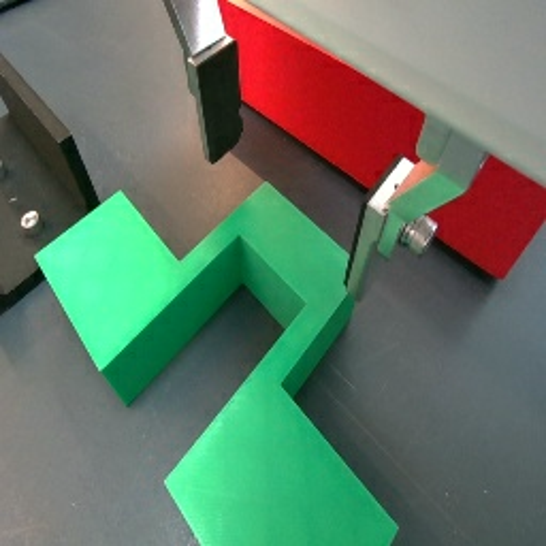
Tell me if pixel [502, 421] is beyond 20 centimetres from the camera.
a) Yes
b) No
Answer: b) No
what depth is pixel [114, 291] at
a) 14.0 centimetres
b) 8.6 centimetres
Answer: a) 14.0 centimetres
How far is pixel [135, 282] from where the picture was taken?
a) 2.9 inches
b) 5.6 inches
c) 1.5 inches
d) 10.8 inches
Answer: b) 5.6 inches
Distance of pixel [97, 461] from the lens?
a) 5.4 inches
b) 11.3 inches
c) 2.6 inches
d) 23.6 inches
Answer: a) 5.4 inches
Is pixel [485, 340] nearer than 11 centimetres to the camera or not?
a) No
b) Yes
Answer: a) No
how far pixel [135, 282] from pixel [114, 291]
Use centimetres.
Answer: 0.9 centimetres
